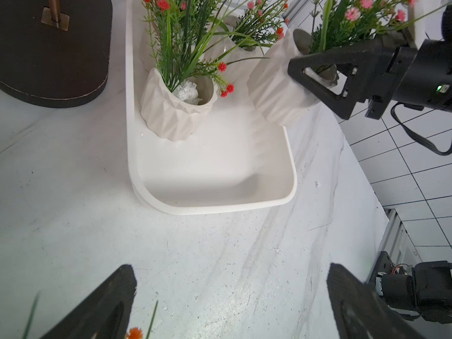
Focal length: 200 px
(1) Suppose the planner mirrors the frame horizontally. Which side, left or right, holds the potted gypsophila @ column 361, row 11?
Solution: left
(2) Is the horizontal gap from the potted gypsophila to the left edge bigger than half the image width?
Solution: yes
